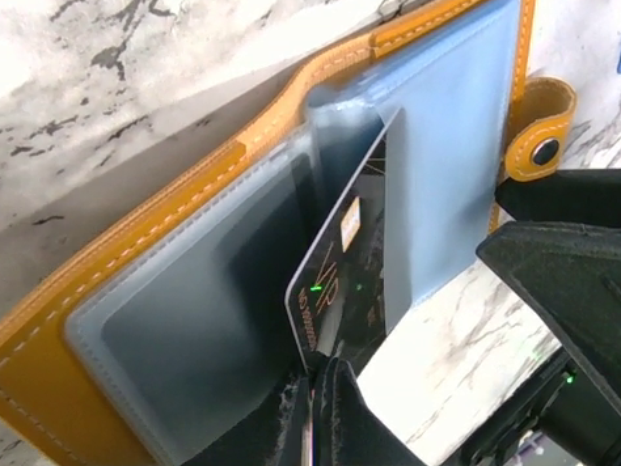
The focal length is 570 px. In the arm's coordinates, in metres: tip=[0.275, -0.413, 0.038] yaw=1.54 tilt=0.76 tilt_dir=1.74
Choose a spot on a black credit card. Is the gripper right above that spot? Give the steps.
Black credit card: at (336, 288)
Going straight down, the gripper lands at: (271, 329)
Gap right in the picture ≈ 0.005 m
Gap up in the picture ≈ 0.027 m
Picture right, in the arm's axes = (cos(yaw), sin(yaw)) = (cos(1.54), sin(1.54)) = (0.031, 1.000)
Picture up, in the arm's axes = (-sin(yaw), cos(yaw)) = (-1.000, 0.031)
Move = gap right · picture right + gap up · picture up = 0.005 · (0.031, 1.000) + 0.027 · (-1.000, 0.031) = (-0.027, 0.006) m
Goal = tip + move = (0.275, -0.413) + (-0.027, 0.006) = (0.248, -0.407) m
Length of the move = √((-0.027)² + 0.006²) = 0.028 m
Lined up (within 0.02 m)? 0.028 ≥ 0.02, so no
